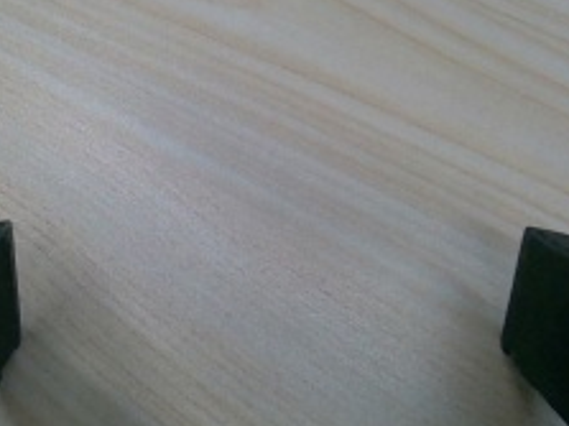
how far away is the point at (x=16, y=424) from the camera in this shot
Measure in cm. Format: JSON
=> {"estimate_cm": 8.8}
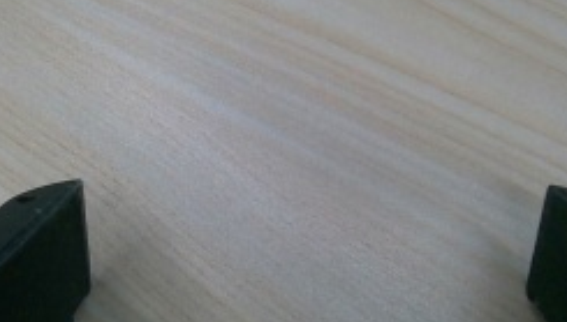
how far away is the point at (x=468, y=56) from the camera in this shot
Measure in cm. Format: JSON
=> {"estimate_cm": 13.1}
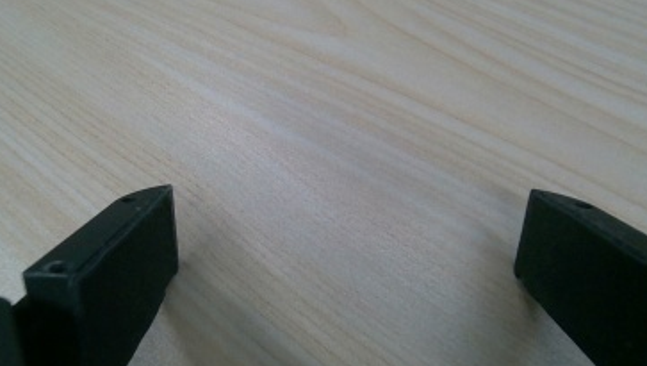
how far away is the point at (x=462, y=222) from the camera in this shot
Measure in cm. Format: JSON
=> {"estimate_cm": 10.8}
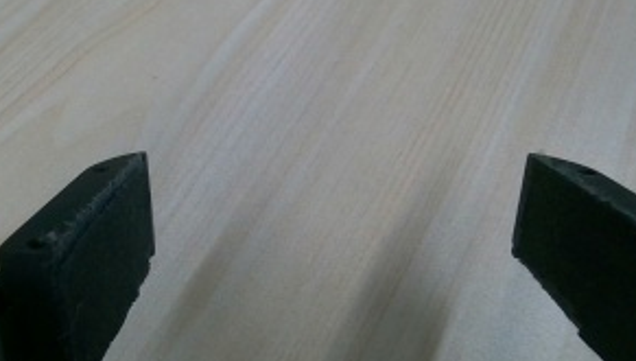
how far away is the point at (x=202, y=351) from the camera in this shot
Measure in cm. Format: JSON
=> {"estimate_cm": 11.5}
